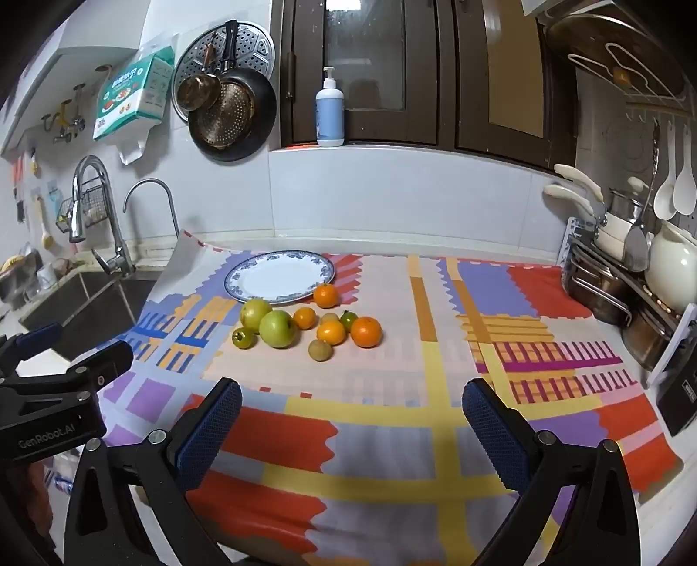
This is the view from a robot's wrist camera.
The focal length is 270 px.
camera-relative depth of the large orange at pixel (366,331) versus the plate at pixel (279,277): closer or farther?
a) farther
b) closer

b

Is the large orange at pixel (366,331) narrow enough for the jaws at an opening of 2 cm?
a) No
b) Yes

a

